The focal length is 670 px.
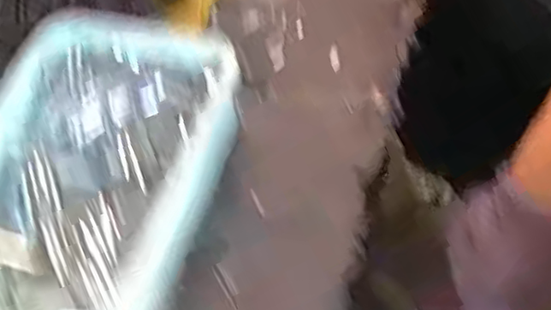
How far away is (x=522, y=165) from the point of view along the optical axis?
38.6cm

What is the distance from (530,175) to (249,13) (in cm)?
19.2

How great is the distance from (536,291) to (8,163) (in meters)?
0.300

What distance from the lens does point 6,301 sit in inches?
12.61

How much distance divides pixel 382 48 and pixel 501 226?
123 millimetres

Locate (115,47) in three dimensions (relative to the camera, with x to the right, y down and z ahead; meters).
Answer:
(-0.088, -0.059, 0.367)

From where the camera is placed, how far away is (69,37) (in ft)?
1.207

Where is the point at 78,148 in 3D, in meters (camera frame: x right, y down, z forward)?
(-0.106, -0.004, 0.359)

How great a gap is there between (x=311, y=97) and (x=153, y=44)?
92mm

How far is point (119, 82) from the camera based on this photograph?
1.206ft

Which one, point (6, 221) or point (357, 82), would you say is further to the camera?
point (357, 82)

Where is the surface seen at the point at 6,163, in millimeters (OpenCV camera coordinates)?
(-144, 4, 355)

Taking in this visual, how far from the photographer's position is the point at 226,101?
0.341m

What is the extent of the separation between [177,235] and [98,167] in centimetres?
6.2

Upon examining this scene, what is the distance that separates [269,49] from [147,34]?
0.072m

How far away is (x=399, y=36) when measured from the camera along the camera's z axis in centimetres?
39.5

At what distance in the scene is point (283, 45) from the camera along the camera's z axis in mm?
397

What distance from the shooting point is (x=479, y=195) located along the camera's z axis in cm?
40.7

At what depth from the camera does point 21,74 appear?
0.368 m

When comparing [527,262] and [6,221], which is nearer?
[6,221]
